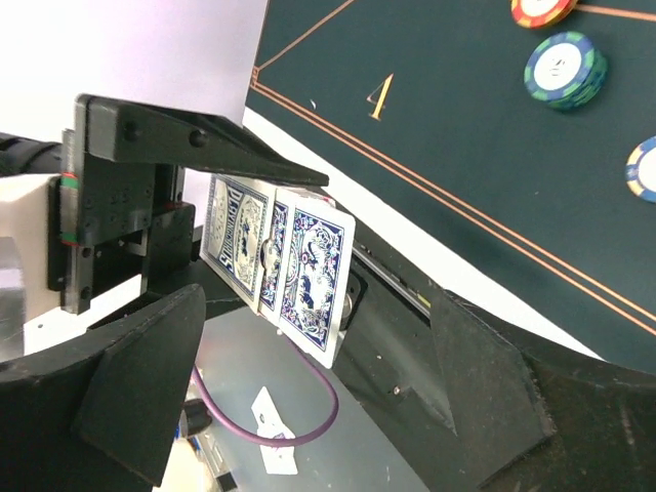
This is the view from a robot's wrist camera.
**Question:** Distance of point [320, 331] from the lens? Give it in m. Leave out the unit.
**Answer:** 0.167

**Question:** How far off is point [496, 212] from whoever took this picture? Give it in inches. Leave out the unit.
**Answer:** 12.3

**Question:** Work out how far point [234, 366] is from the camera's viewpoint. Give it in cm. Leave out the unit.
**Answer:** 67.9

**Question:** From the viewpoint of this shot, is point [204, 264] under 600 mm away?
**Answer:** Yes

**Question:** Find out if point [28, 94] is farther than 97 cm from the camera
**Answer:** No

